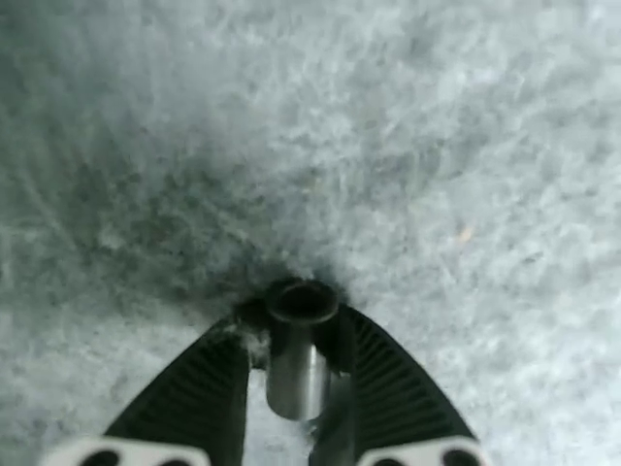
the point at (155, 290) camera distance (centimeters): 11.9
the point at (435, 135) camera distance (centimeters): 10.0
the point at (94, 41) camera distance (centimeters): 9.0
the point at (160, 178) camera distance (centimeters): 10.5
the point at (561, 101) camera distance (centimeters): 9.6
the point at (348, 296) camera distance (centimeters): 11.9
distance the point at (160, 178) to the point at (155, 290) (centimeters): 3.3
